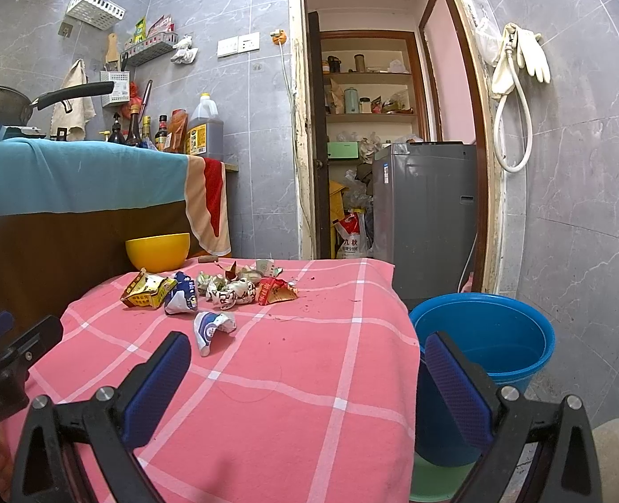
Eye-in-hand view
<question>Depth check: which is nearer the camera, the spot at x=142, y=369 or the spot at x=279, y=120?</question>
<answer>the spot at x=142, y=369</answer>
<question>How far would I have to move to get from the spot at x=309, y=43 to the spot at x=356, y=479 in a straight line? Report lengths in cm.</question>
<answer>123.0 centimeters</answer>
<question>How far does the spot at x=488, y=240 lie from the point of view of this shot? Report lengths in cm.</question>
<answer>86.0 centimeters</answer>
